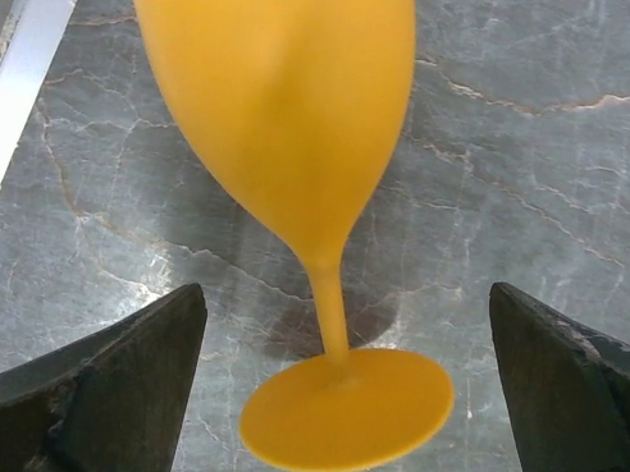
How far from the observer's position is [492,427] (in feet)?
0.751

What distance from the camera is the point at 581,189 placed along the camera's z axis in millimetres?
213

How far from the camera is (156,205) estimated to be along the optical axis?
0.194 metres

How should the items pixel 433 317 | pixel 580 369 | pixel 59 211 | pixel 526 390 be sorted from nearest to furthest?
pixel 580 369
pixel 526 390
pixel 59 211
pixel 433 317

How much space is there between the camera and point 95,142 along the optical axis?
0.615 ft

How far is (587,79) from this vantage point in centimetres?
20.4

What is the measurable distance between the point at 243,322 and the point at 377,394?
0.065m

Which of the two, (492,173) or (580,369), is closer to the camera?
(580,369)

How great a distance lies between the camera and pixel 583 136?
0.683 ft

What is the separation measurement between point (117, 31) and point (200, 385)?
0.139 metres

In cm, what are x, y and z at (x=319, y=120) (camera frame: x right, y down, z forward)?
(0.1, -3.0, 13.2)

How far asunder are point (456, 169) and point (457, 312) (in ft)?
0.206

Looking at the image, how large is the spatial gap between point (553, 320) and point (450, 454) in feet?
0.486

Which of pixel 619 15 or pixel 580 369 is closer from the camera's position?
pixel 580 369

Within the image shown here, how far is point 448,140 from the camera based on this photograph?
20.2cm

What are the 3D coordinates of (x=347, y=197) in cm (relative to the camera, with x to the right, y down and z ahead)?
(1.0, -1.1, 14.7)

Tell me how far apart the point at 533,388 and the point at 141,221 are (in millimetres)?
148

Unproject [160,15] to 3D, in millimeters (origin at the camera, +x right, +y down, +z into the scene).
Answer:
(-39, -56, 129)

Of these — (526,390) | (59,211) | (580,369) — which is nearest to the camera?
(580,369)

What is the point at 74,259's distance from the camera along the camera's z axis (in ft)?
0.636

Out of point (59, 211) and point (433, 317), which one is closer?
point (59, 211)

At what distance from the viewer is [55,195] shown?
18.9cm
